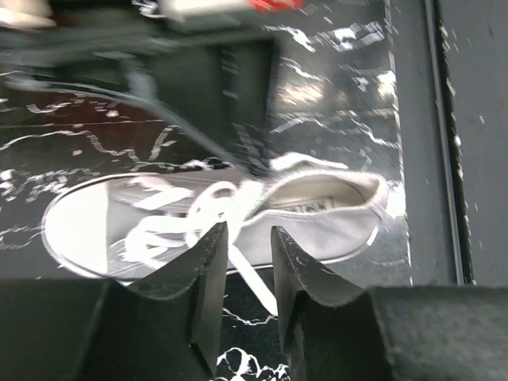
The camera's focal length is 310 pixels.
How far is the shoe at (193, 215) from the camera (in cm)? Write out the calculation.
Physical size ~ 22.4 cm
Edge pixels: (68, 190), (362, 249)
Size in pixels = sqrt((362 - 68)**2 + (249 - 190)**2) = 300 px
Distance = focal length * physical size / size in pixels = 310 * 22.4 / 300 = 23.1 cm
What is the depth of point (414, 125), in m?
0.26
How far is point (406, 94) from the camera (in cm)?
26.6
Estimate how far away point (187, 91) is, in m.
0.13
